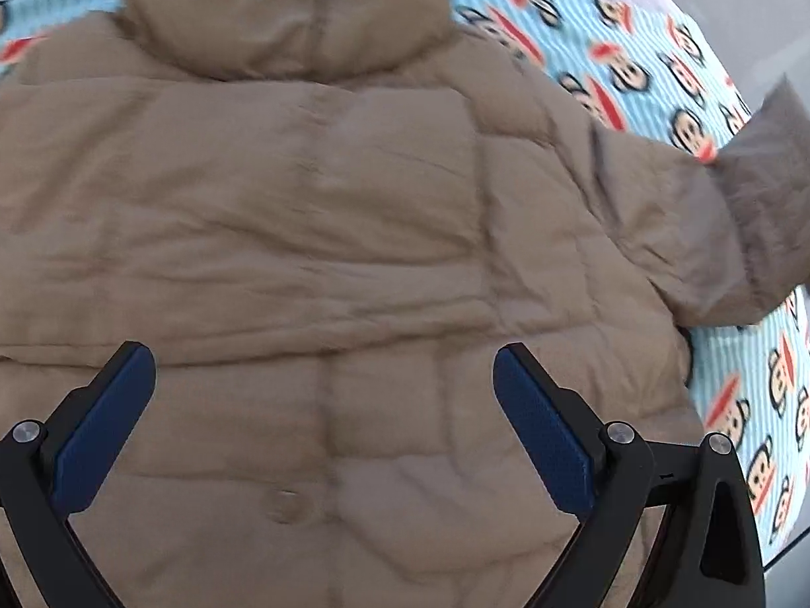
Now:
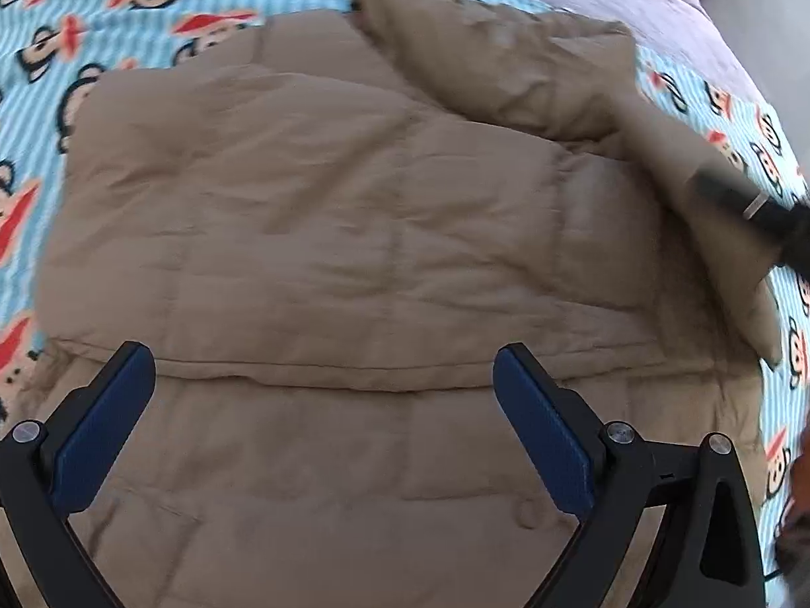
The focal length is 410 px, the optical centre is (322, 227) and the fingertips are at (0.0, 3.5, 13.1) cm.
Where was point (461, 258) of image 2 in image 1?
[175, 229]
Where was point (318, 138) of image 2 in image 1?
[53, 139]
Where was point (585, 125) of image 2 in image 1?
[371, 56]
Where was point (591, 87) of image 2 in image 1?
[369, 13]
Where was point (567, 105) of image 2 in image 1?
[340, 39]
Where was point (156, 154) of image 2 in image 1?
out of view
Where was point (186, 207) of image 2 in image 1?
out of view
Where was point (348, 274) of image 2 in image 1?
[63, 259]
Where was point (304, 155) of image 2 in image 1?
[43, 157]
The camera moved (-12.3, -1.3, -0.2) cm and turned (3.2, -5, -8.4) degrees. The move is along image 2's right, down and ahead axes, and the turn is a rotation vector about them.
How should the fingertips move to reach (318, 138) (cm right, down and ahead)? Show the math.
Same point in image 1: (53, 139)
Lens distortion: too large to triangulate
Estimated depth: about 20.7 cm
Right of the camera = (x - centre x) * depth / focal length = (318 - 322) * 20.7 / 410 = -0.2 cm
Down from the camera = (y - centre y) * depth / focal length = (138 - 227) * 20.7 / 410 = -4.5 cm
From the fingertips = (right, down, depth) - fingertips = (-0.2, -4.5, 20.7) - (0.0, 3.5, 13.1) = (-0.2, -8.0, 7.6) cm
Between the fingers? no
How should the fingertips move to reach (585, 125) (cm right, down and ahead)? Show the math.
Same point in image 1: (371, 56)
Lens distortion: too large to triangulate
Estimated depth: about 24.2 cm
Right of the camera: about 18.7 cm
Down from the camera: about -7.3 cm
From the fingertips = (right, down, depth) - fingertips = (18.7, -7.3, 24.2) - (0.0, 3.5, 13.1) = (18.7, -10.8, 11.1) cm
Between the fingers? no
